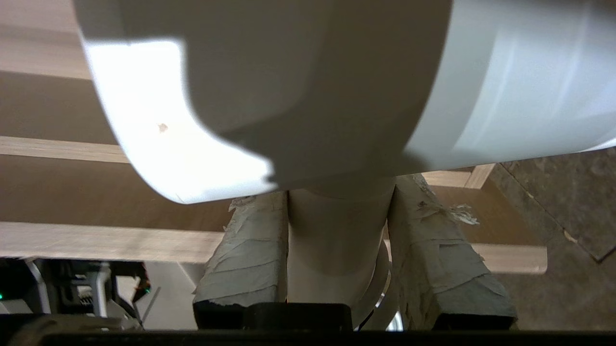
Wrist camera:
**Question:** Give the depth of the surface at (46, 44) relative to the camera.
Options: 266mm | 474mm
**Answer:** 266mm

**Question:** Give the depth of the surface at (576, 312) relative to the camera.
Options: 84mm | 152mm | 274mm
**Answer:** 274mm

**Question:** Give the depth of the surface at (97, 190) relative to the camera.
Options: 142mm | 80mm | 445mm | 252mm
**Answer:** 252mm

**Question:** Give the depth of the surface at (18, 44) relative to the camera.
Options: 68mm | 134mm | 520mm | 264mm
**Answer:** 264mm

